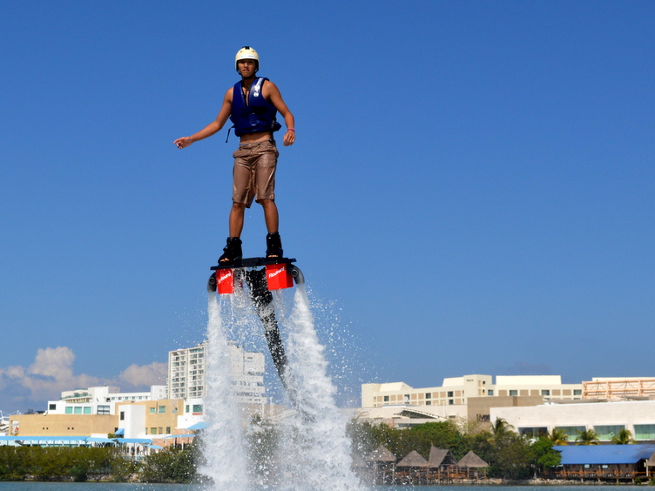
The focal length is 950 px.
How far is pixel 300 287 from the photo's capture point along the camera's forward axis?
12.8m

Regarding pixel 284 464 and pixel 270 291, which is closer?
pixel 270 291

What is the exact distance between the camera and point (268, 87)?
40.4ft

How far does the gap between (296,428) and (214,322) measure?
215cm

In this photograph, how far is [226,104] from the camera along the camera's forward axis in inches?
493

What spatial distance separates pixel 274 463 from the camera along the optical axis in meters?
15.3

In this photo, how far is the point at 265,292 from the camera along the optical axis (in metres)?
12.6

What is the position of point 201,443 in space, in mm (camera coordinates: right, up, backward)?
(-2002, -3151, -14908)

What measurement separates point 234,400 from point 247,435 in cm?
88

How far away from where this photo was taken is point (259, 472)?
14.3m

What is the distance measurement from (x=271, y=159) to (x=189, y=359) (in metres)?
11.7

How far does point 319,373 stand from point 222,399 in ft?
5.53

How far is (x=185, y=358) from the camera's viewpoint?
22.4m

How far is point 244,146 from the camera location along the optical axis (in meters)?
12.3

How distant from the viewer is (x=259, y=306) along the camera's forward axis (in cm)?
1272

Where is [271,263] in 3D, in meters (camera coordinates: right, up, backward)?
(-0.72, -0.23, -12.15)

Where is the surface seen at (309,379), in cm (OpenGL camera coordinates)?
(-26, -191, -1347)

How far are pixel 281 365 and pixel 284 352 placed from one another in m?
0.22

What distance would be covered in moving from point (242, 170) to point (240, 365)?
329 centimetres
